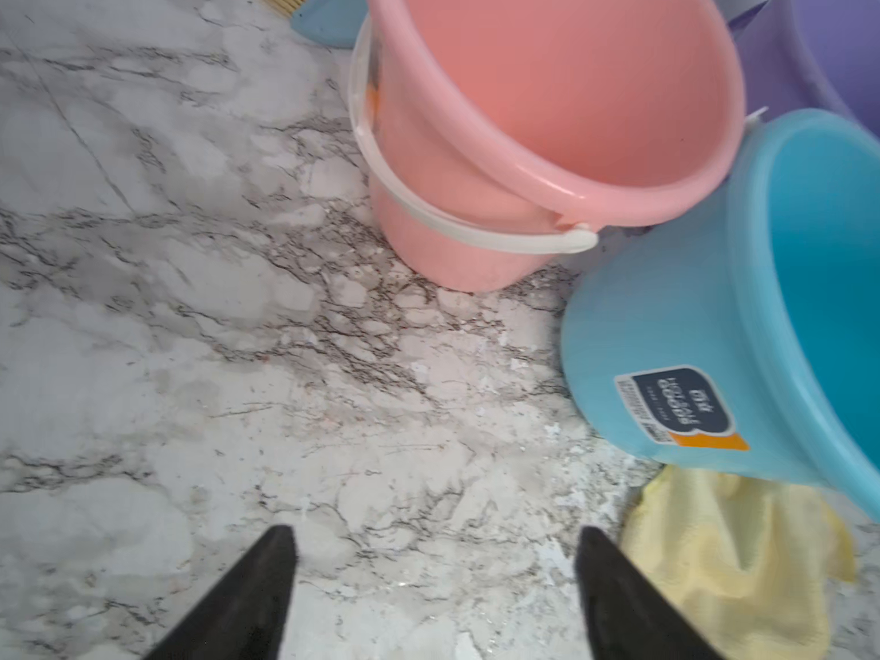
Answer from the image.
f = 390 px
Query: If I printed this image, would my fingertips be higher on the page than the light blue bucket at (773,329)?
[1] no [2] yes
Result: [1] no
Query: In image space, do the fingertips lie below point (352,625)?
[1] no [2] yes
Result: [1] no
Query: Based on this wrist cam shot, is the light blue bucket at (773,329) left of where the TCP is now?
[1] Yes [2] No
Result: [2] No
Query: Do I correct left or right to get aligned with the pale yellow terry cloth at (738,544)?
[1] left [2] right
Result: [2] right
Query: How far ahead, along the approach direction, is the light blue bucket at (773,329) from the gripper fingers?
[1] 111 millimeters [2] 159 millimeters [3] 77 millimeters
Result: [3] 77 millimeters
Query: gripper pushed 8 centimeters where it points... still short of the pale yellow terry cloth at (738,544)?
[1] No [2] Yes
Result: [2] Yes
